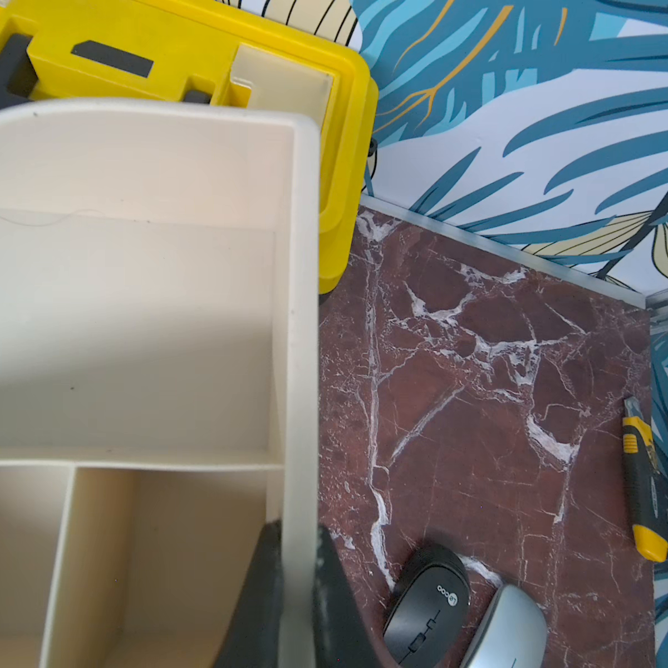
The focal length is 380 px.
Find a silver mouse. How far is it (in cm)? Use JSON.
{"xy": [507, 643], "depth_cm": 34.2}
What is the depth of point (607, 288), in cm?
49.7
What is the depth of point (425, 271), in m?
0.449
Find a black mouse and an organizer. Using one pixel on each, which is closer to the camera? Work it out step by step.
Black mouse: pixel (430, 604), depth ≈ 33.3 cm
Organizer: pixel (43, 330), depth ≈ 14.6 cm
Compare the depths: 14.6 < 33.3
Closer to the camera: organizer
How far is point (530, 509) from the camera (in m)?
0.398
